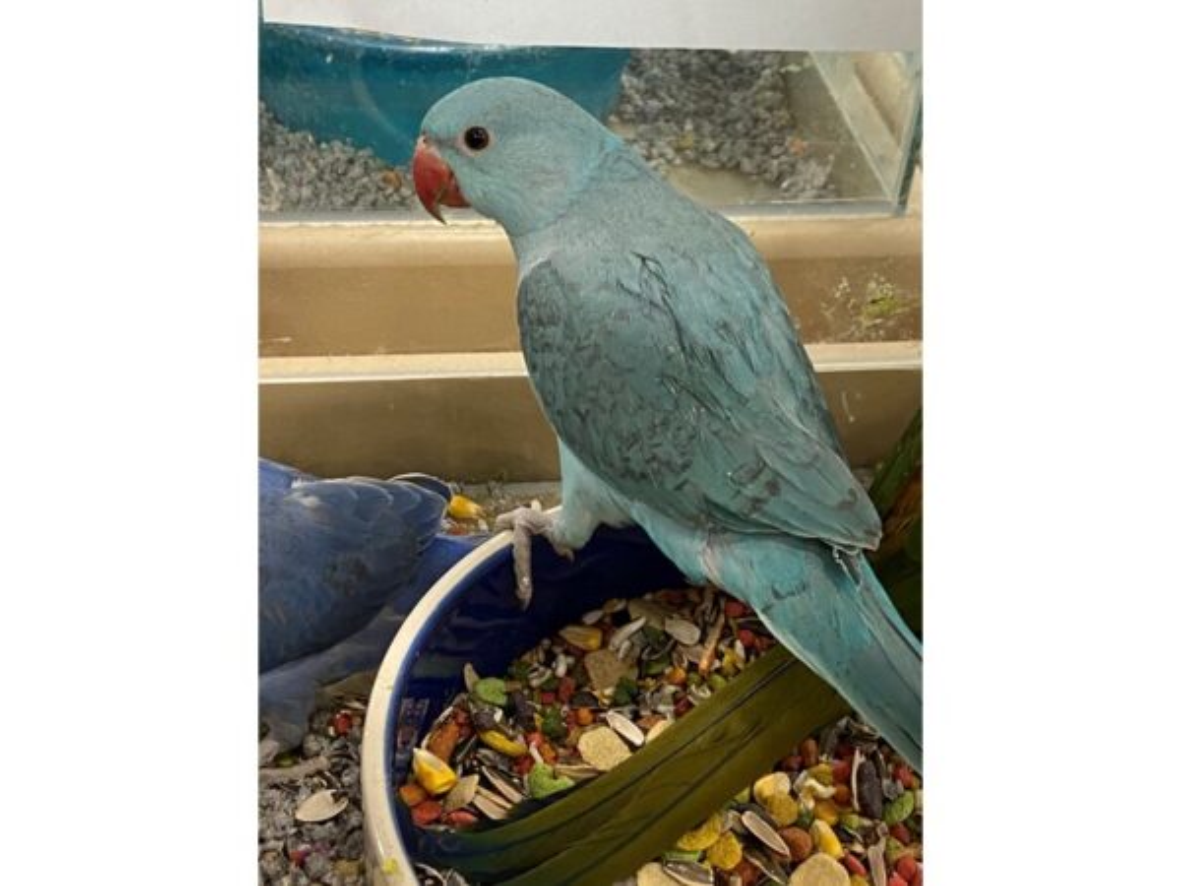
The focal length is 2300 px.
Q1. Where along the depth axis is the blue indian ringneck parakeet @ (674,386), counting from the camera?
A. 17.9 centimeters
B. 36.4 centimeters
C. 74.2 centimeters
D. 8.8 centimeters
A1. C

